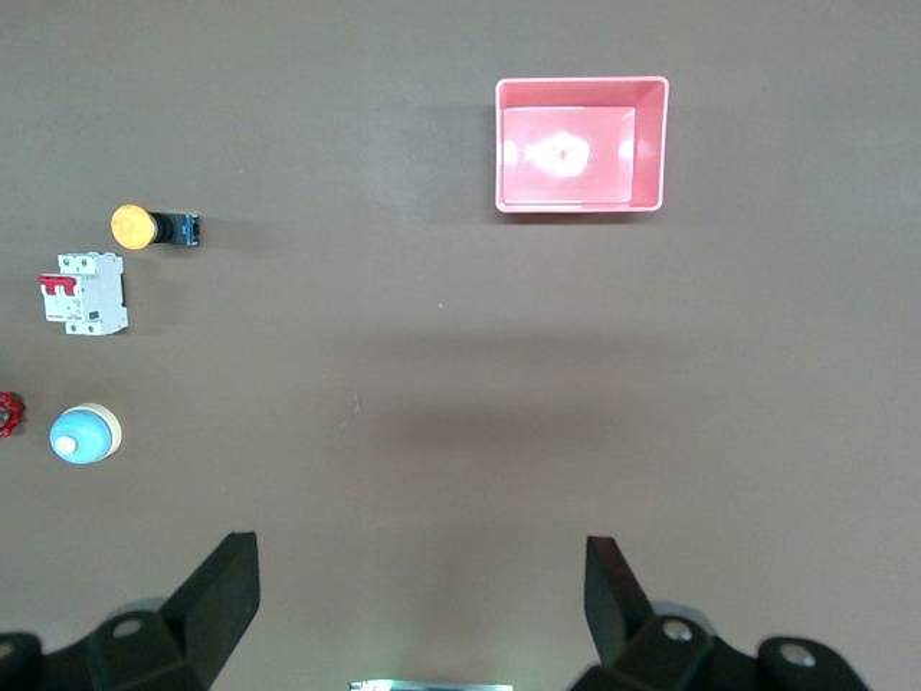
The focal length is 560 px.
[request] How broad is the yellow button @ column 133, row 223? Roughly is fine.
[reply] about 4 cm
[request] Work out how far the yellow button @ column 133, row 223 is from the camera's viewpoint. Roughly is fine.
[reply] about 48 cm
